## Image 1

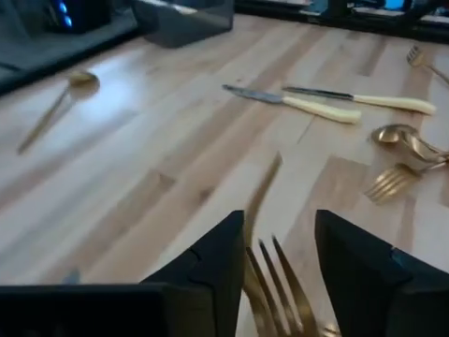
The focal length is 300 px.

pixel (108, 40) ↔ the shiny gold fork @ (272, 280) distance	0.578 meters
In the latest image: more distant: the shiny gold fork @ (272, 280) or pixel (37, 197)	Pixel (37, 197)
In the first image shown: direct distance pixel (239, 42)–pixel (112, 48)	0.256 meters
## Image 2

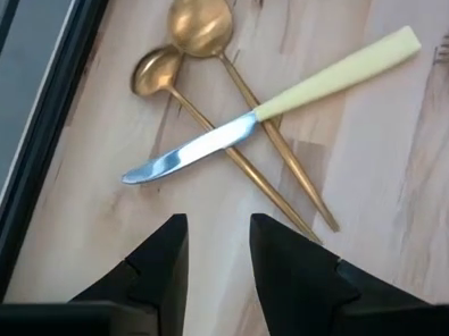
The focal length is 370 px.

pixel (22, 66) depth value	1.497 meters
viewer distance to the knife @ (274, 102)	0.258 meters
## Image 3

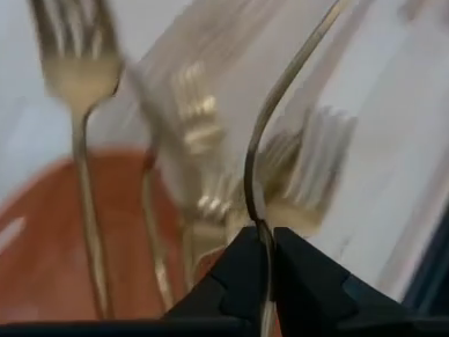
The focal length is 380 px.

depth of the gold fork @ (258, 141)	0.243 meters
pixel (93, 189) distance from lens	0.213 meters
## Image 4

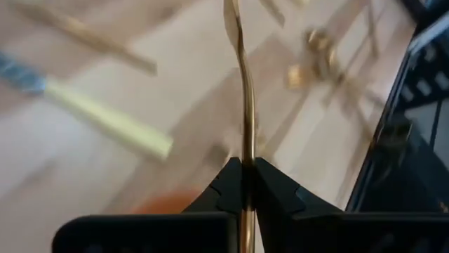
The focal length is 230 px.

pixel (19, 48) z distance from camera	0.183 meters
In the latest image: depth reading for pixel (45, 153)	0.175 meters
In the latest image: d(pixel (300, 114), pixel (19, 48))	0.303 meters
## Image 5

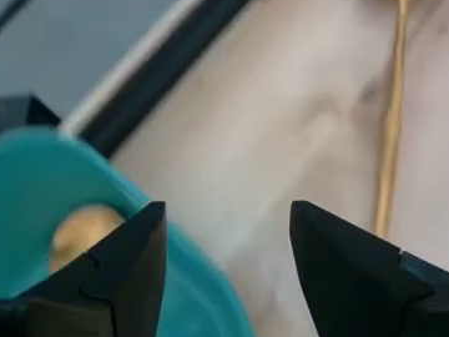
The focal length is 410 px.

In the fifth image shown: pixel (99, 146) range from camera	0.237 meters
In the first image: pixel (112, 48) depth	0.628 meters
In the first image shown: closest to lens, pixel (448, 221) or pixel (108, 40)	Pixel (448, 221)
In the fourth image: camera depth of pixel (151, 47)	0.237 meters
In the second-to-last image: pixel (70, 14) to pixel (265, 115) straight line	0.225 meters
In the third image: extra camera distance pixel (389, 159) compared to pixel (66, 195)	0.063 meters
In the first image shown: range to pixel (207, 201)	0.313 meters
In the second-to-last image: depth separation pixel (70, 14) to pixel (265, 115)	0.075 meters
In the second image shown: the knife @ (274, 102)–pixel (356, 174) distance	0.071 meters
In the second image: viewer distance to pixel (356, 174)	0.245 meters
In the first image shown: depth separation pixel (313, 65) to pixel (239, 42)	0.089 meters
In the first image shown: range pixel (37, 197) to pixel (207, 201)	0.177 meters
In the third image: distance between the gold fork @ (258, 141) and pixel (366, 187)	0.086 meters
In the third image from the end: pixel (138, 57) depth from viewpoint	0.234 meters
